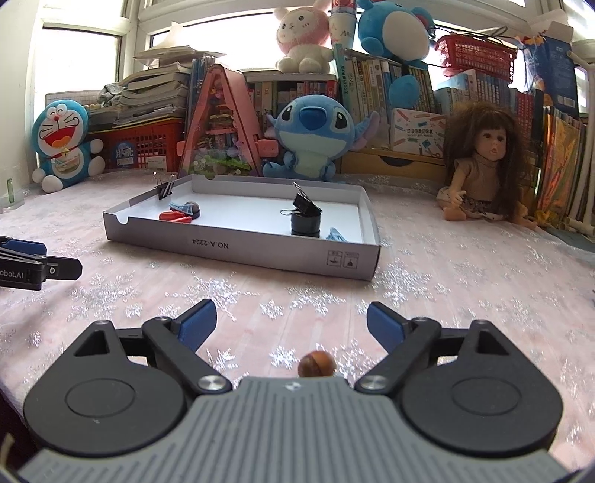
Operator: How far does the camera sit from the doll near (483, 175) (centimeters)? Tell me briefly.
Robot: From where the picture was taken, the doll near (483, 175) is about 42.2 centimeters away.
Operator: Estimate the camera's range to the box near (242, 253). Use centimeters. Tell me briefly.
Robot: The range from the camera to the box near (242, 253) is 25.0 centimeters.
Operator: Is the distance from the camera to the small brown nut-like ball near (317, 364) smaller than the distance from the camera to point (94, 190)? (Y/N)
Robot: Y
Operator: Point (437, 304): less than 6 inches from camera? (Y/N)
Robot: N
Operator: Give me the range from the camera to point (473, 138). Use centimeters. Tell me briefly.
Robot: In camera coordinates, point (473, 138) has a depth of 40.6 centimeters.
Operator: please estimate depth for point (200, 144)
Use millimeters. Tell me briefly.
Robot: Point (200, 144) lies at roughly 521 millimeters from the camera.
